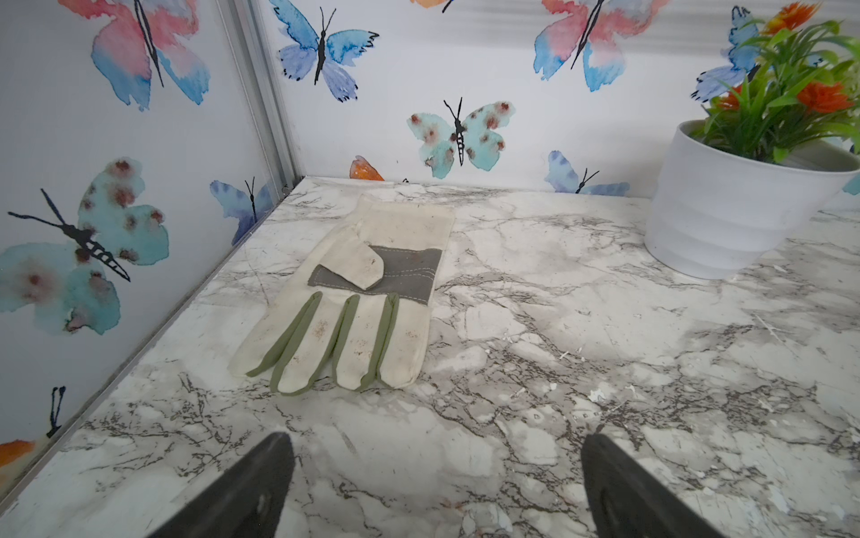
Forward gap along the tool axis between gripper tips and the potted plant? About 17.0 centimeters.
My fingers vs the potted plant: how far apart, left to right? 23.9 centimeters to the right.
